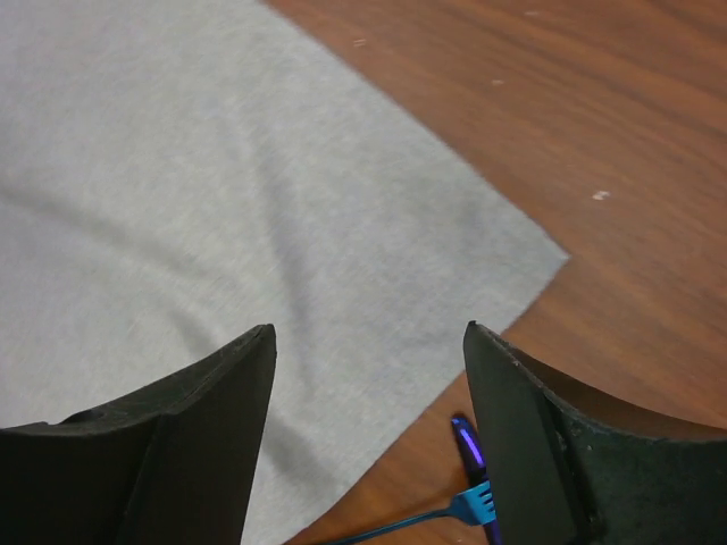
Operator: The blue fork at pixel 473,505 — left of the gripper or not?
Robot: No.
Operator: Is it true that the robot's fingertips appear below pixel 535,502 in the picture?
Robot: No.
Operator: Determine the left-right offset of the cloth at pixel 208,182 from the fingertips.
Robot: 11.6 cm left.
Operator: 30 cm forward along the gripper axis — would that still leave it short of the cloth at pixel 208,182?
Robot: No.
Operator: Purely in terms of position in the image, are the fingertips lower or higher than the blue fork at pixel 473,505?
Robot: Higher.
